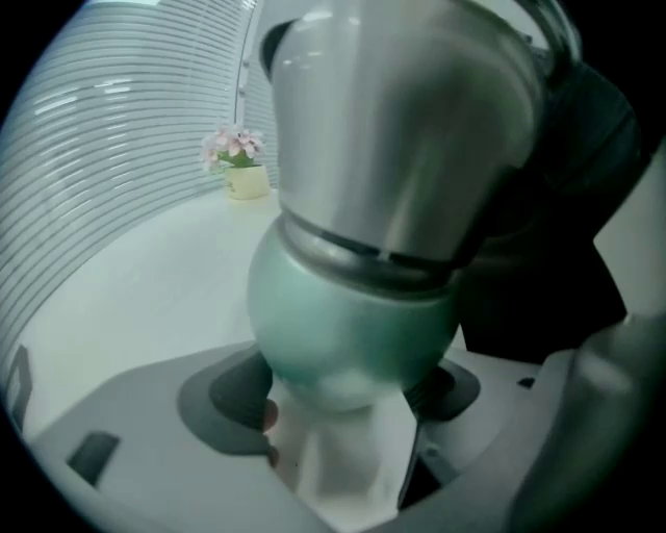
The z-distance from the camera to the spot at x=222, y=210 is 0.281 m.
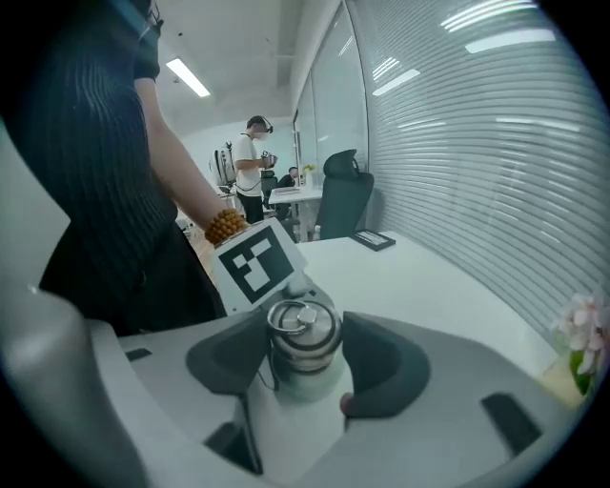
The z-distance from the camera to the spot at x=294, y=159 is 3.393 m.
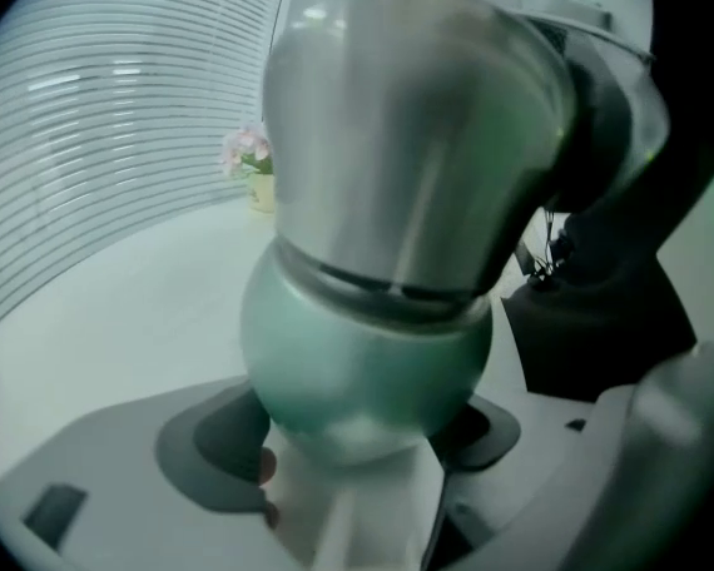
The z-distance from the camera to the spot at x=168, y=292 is 0.142 m.
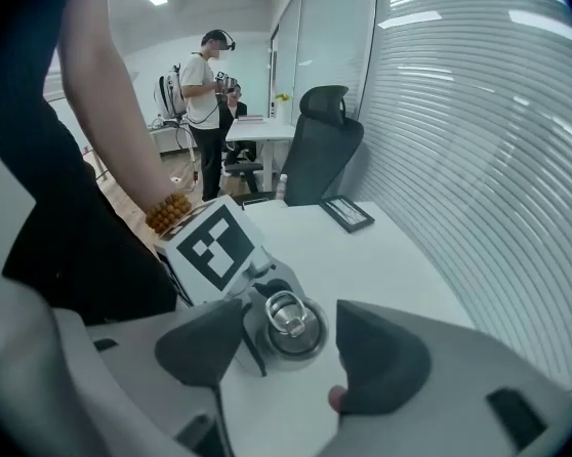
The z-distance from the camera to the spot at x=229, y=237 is 0.130 m.
